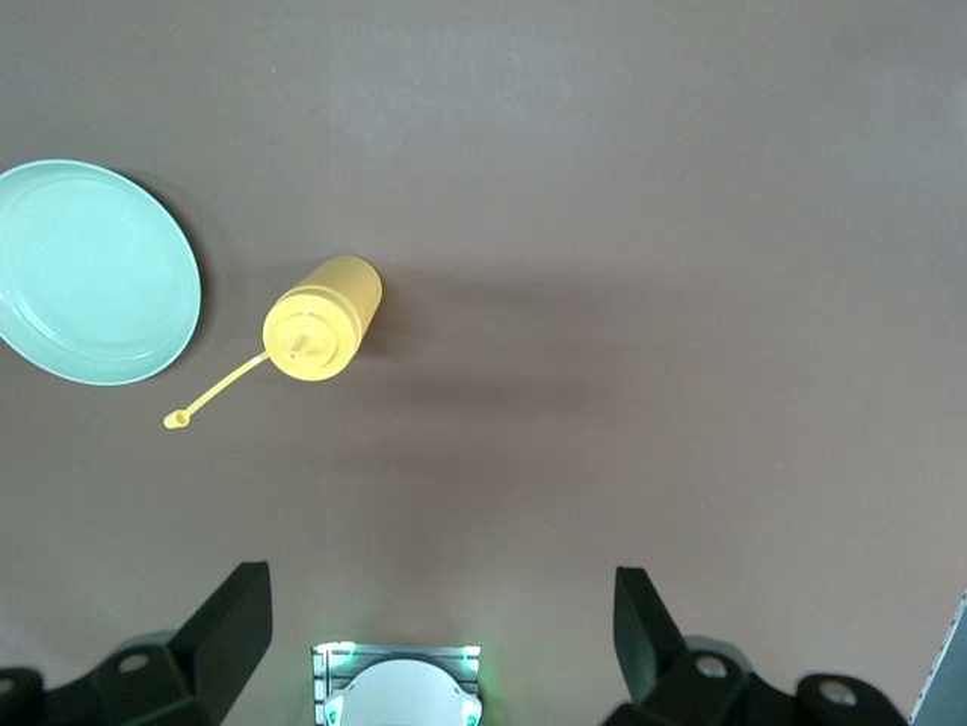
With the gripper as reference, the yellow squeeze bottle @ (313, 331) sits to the left.
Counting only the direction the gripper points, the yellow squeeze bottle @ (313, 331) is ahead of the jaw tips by 23cm.
